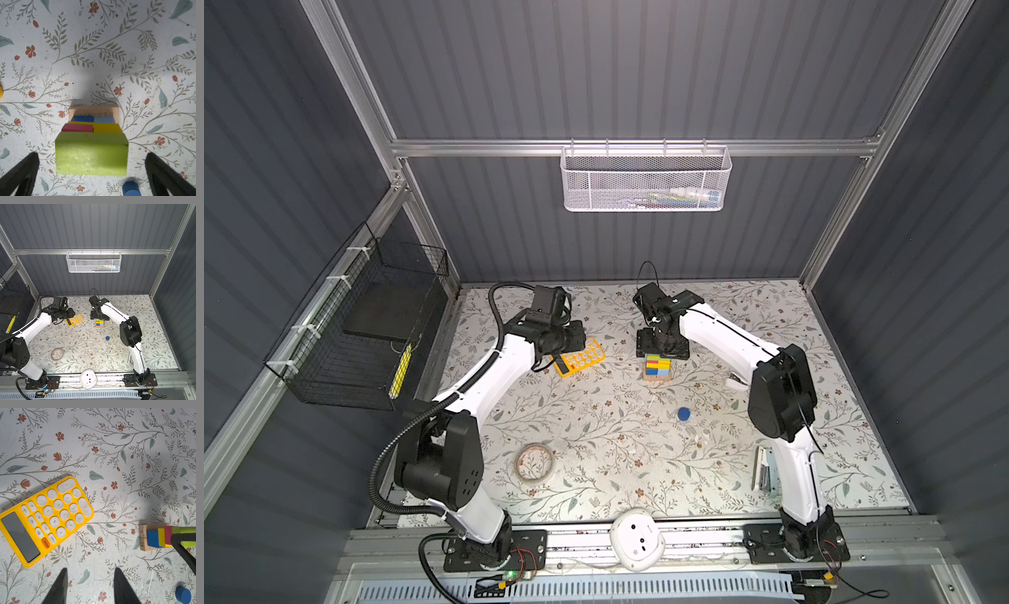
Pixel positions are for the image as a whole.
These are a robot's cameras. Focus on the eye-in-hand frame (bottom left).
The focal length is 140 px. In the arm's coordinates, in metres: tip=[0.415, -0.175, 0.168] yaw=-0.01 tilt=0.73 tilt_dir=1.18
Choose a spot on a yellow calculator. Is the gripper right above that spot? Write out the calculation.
Yellow calculator: pixel (44, 520)
Going straight down, the gripper lands at: (61, 548)
Offset right in the picture ≈ -0.031 m
Offset up in the picture ≈ 0.044 m
Picture right, in the arm's axes = (cos(yaw), sin(yaw)) = (cos(-0.01), sin(-0.01)) = (1.000, -0.010)
Picture up, in the arm's axes = (-sin(yaw), cos(yaw)) = (0.010, 1.000)
Move = offset right × picture right + offset up × picture up = -0.031 × (1.000, -0.010) + 0.044 × (0.010, 1.000) = (-0.031, 0.044) m
Goal = tip + move = (0.415, -0.175) + (-0.031, 0.044) = (0.384, -0.131) m
Distance to move = √((-0.031)² + 0.044²) = 0.054 m
Lined up (within 0.02 m)? 0.054 ≥ 0.02, so no
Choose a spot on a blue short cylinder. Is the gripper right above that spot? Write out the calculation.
Blue short cylinder: pixel (183, 595)
Going straight down, the gripper lands at: (61, 548)
Offset right in the picture ≈ 0.262 m
Offset up in the picture ≈ -0.101 m
Picture right, in the arm's axes = (cos(yaw), sin(yaw)) = (cos(-0.01), sin(-0.01)) = (1.000, -0.010)
Picture up, in the arm's axes = (-sin(yaw), cos(yaw)) = (0.010, 1.000)
Move = offset right × picture right + offset up × picture up = 0.262 × (1.000, -0.010) + (-0.101) × (0.010, 1.000) = (0.261, -0.104) m
Goal = tip + move = (0.415, -0.175) + (0.261, -0.104) = (0.676, -0.279) m
Distance to move = √(0.261² + (-0.104)²) = 0.281 m
Lined up (within 0.02 m)? 0.281 ≥ 0.02, so no
